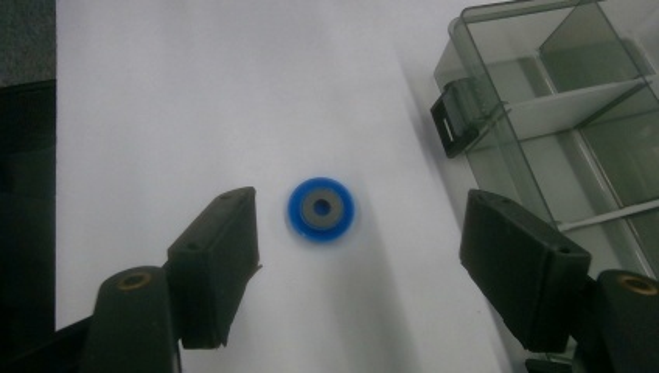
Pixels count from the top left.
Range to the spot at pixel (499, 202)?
0.083 metres
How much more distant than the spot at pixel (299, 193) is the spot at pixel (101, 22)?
0.033 metres
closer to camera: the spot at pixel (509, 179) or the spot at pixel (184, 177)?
the spot at pixel (509, 179)
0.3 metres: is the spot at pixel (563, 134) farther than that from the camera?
no
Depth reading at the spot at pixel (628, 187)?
0.153 metres
